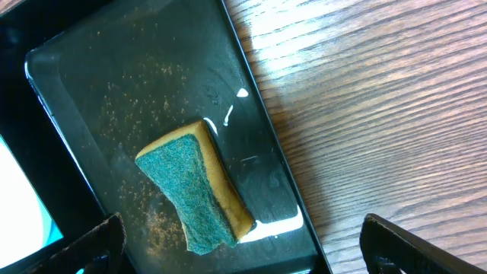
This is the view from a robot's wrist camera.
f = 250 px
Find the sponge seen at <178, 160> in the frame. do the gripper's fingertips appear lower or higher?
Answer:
lower
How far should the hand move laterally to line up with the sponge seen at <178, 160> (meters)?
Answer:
left: 0.044 meters
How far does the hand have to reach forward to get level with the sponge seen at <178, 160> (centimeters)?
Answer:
7.6 centimeters
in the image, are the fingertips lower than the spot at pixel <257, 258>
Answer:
no
